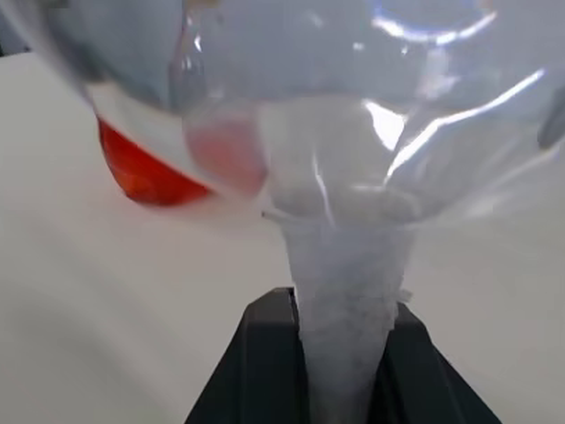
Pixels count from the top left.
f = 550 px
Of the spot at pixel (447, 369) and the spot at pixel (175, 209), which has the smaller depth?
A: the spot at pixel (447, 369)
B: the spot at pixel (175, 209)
A: the spot at pixel (447, 369)
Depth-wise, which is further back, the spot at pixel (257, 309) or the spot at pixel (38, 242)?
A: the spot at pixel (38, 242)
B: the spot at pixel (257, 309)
A: the spot at pixel (38, 242)
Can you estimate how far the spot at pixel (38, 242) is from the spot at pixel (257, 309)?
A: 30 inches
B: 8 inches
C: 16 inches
B: 8 inches
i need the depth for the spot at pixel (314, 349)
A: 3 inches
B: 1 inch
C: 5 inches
A: 3 inches
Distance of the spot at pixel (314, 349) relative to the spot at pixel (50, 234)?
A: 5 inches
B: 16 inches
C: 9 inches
C: 9 inches
